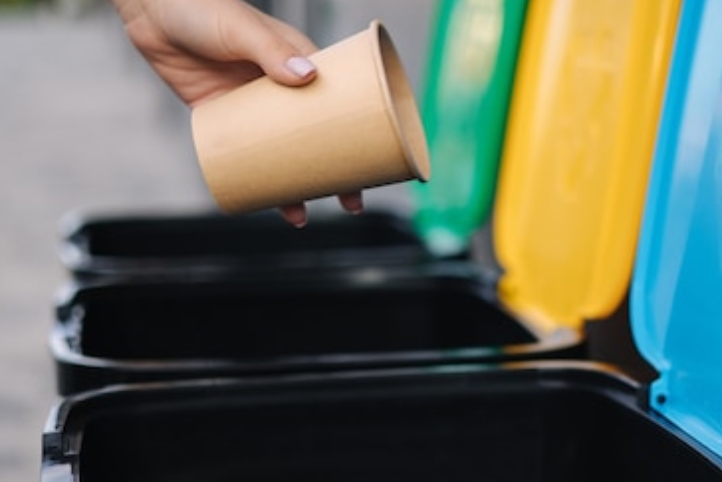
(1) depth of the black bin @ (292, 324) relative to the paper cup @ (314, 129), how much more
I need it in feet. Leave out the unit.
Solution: 1.6
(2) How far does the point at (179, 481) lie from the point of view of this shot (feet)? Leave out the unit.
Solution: 3.9
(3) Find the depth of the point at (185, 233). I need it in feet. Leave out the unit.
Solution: 6.2
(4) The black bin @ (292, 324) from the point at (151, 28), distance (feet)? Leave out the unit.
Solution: 1.5
